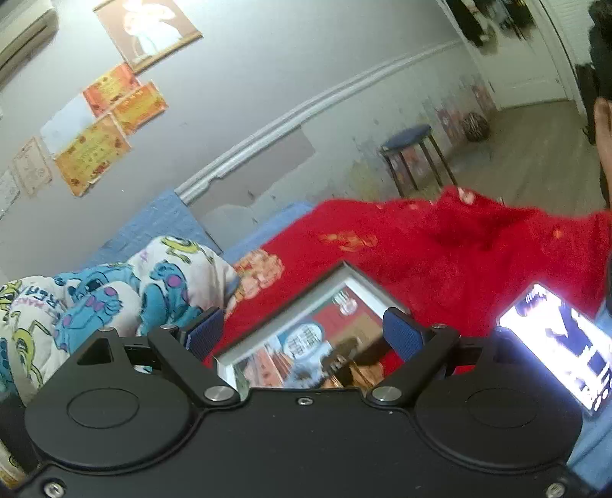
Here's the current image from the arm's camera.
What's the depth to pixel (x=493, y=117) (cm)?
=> Approx. 208.0 cm
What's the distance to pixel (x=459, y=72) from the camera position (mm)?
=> Approx. 1923 mm
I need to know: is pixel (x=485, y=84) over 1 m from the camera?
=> Yep
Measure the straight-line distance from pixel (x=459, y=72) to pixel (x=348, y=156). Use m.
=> Approx. 1.536 m
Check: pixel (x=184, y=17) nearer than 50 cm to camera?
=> Nope
